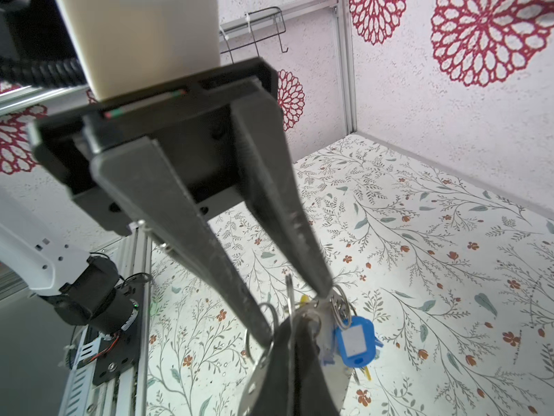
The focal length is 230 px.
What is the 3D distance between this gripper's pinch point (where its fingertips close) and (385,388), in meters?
0.281

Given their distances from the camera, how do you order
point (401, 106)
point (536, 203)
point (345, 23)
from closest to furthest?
point (536, 203) → point (401, 106) → point (345, 23)

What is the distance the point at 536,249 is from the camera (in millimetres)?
338

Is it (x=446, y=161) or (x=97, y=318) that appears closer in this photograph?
(x=97, y=318)

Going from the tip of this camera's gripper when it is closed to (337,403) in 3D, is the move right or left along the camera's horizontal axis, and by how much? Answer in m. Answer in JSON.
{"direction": "right", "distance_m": 0.023}

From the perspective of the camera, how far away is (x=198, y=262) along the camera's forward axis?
0.256ft

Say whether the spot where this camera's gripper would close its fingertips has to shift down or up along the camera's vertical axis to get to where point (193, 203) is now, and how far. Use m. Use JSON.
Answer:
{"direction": "up", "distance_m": 0.050}

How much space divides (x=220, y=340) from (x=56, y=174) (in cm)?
37.6

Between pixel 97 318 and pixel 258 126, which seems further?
pixel 97 318

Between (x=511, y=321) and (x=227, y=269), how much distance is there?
16.03 inches

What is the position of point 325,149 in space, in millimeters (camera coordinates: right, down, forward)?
(165, -181, 756)

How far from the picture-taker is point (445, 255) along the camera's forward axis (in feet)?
1.241

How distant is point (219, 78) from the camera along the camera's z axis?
10.8 cm

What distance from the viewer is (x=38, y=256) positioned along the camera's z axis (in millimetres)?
341

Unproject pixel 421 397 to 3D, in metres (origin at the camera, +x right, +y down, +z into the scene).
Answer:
(0.172, 0.210, 0.268)

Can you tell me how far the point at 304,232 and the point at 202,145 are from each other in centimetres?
5.7

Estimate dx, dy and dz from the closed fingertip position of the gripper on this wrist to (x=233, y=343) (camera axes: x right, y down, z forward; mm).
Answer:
(-74, 156, 292)

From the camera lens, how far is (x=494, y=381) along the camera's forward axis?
0.839 ft

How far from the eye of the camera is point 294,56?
0.660 meters

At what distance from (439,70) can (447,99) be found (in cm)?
6.0

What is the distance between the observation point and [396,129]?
65.5 cm

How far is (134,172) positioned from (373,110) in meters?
0.773

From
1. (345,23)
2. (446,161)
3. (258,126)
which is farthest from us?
(345,23)

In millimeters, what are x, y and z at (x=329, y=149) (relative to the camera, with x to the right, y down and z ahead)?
(176, -180, 750)

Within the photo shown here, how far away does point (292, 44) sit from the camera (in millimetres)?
643

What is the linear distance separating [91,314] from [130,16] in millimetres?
466
